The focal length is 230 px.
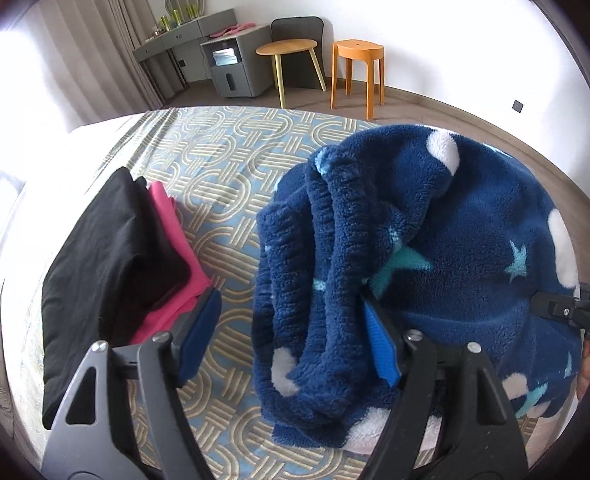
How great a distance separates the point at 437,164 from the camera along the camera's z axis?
10.2 centimetres

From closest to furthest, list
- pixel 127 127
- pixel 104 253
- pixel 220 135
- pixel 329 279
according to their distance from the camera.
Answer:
pixel 329 279 < pixel 104 253 < pixel 220 135 < pixel 127 127

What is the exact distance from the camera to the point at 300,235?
0.108 meters

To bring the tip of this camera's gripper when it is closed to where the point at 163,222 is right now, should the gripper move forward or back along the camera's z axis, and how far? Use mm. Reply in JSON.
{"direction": "forward", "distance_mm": 48}

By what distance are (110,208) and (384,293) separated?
252mm

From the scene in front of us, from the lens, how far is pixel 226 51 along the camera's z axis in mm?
1081

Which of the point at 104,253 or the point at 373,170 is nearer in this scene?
the point at 373,170

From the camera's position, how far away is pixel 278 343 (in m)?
0.097

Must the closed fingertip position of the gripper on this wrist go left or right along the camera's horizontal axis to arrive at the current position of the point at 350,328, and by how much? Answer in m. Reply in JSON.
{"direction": "right", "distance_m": 0.026}

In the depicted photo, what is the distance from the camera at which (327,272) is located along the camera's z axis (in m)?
0.100

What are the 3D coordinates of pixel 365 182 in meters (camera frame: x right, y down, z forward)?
(0.037, -0.025, 0.100)

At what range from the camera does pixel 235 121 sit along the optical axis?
297 mm

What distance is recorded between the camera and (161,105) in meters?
1.681

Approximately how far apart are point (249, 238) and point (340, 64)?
65.17 inches

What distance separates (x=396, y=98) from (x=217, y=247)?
5.470 ft

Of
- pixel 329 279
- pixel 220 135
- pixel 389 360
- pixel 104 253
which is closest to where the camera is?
pixel 389 360

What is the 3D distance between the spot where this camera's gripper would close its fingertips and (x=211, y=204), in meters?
0.141

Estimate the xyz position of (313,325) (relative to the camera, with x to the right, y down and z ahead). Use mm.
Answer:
(12, 39, 94)

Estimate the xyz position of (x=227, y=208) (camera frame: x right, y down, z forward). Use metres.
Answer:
(-0.058, -0.029, 0.220)

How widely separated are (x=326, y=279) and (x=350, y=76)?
65.71 inches

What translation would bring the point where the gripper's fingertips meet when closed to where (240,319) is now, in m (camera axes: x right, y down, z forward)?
(-0.035, 0.028, 0.035)

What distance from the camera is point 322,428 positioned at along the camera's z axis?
7.5cm

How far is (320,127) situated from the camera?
0.259 m

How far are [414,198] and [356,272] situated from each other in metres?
0.049

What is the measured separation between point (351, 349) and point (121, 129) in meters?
0.637

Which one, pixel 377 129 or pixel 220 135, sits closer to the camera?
pixel 377 129
